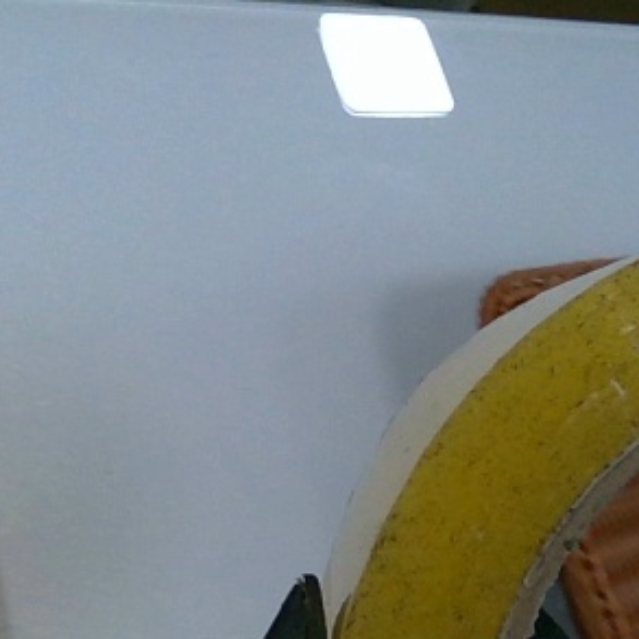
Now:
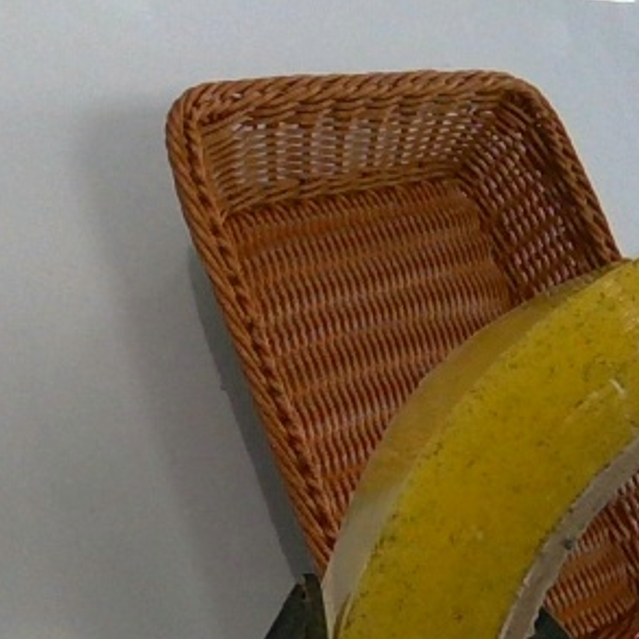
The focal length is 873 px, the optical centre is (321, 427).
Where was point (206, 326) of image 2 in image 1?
hidden
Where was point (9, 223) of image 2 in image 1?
[324, 394]
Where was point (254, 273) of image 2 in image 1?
hidden
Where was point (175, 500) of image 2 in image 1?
out of view
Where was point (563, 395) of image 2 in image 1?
moved
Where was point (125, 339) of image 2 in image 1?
hidden
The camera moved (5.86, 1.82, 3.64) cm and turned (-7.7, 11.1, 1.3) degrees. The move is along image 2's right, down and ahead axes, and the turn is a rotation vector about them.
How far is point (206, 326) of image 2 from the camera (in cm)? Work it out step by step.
Same point in image 1: hidden, so can't triangulate
Estimated depth ≈ 42.9 cm
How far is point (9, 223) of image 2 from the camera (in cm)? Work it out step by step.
Same point in image 1: (324, 394)
Lens distortion: small
Without the rotation = (324, 394) rotated by (7.7, -11.1, -1.3) degrees = (149, 275)
Disparity in x = 149 - 9 = 140 px
Pixels from centre = 149 - 321 = -172 px
Depth = (focal length × move right - pixels from centre × move ahead) / disparity = (873 × 5.86 - (-172) × 3.64) / 140 = (5115.78 - (-626.08)) / 140 = 5741.86 / 140 = 41.0 cm
